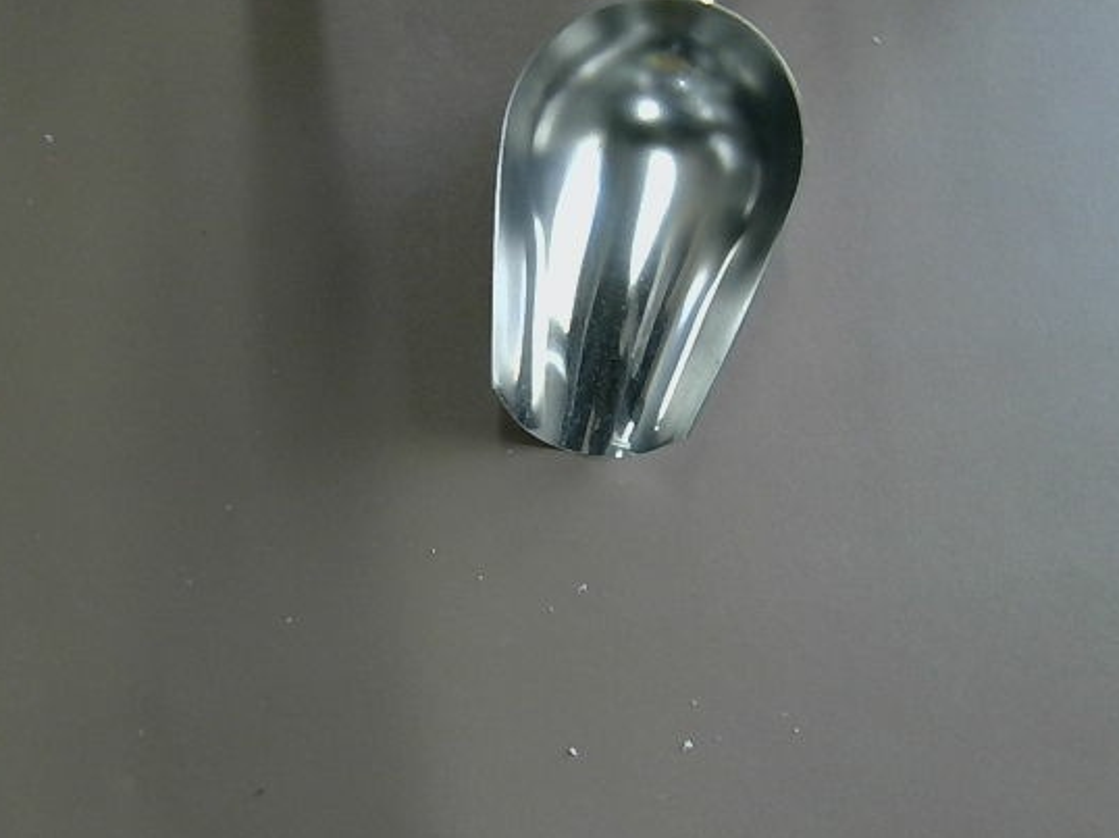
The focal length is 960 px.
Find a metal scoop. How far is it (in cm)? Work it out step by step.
Position in the image: (652, 136)
Opposite edges: (497, 187), (787, 211)
Size in pixels = sqrt((787 - 497)^2 + (211 - 187)^2) = 291 px
Physical size ≈ 9.4 cm
Depth = focal length * physical size / size in pixels = 960 * 9.4 / 291 = 31.0 cm
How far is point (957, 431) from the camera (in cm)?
34.4
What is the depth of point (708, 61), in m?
0.31
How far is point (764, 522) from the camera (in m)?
0.34
